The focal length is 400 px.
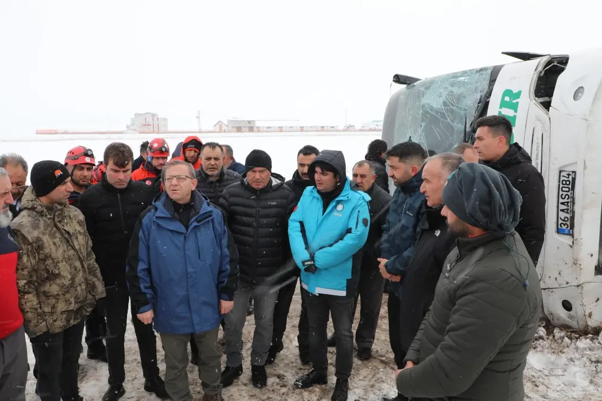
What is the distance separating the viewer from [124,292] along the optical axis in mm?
3269

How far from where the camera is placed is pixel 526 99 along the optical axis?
411 centimetres

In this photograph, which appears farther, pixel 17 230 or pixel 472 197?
pixel 17 230

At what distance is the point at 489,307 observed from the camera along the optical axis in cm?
144

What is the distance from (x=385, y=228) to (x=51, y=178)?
2535 millimetres

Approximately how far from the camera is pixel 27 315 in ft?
8.03

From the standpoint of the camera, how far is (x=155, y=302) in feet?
9.56

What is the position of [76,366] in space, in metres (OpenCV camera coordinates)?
(-1.69, 1.26, 2.93)

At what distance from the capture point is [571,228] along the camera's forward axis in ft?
11.9

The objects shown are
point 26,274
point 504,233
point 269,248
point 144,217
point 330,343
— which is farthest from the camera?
point 330,343

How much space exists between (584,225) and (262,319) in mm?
2894

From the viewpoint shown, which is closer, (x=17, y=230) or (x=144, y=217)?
(x=17, y=230)

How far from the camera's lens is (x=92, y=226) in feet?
10.4

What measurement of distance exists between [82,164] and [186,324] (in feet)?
6.12

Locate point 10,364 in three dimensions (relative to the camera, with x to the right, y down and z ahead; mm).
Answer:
(-1720, 974, 2279)

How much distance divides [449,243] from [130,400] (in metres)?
2.79

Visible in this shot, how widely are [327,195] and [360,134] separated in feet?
79.0

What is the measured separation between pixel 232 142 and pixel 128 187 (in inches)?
629

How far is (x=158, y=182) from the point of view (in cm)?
379

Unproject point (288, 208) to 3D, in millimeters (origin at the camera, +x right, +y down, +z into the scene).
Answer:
(-113, 72, 3602)

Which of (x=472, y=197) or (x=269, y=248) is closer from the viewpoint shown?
(x=472, y=197)

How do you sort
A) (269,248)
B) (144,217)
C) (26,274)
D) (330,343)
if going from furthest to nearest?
(330,343) → (269,248) → (144,217) → (26,274)

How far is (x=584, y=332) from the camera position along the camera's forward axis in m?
3.75
